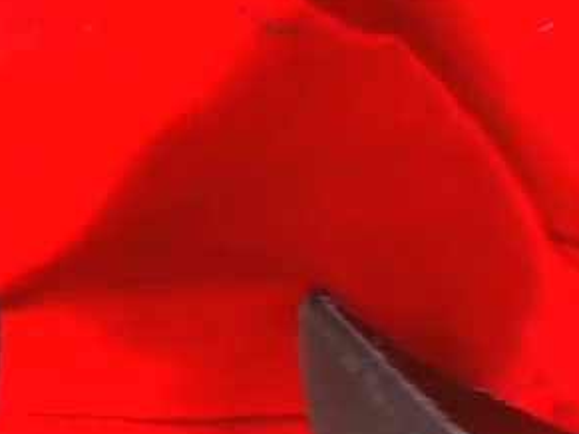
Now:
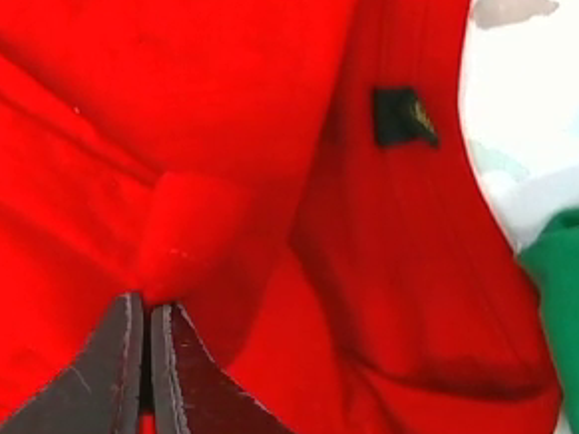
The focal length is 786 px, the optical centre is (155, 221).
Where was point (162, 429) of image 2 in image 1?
on the gripper
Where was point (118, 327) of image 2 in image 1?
on the gripper
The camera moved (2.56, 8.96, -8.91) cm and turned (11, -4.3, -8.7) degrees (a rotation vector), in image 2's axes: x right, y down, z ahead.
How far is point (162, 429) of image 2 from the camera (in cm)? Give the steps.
In image 1: it moves with the camera, so can't triangulate
Depth ≈ 8.6 cm
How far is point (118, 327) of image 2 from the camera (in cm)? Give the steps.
In image 1: it moves with the camera, so can't triangulate
Depth ≈ 12.3 cm
